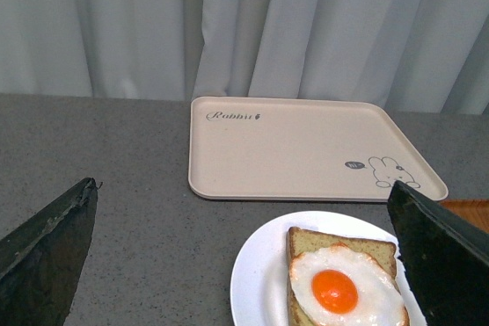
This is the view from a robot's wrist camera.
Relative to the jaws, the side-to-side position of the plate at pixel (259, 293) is 0.042 meters right.
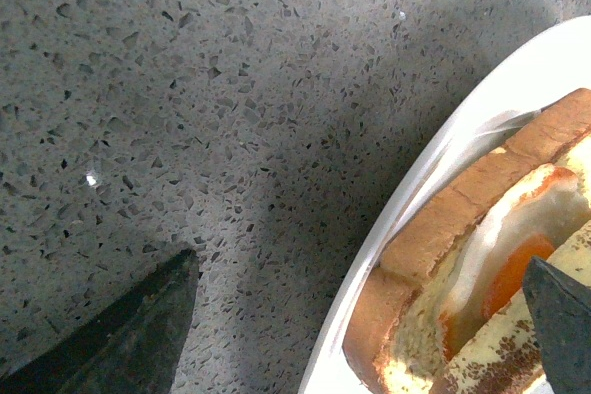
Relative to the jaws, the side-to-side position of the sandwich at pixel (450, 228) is 0.034 meters right.
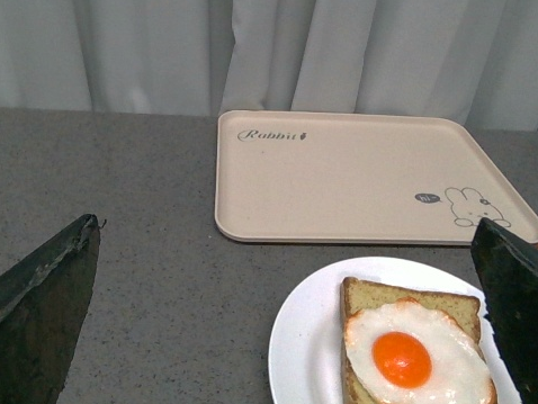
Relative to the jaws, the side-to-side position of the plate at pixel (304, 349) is 0.040 meters right.
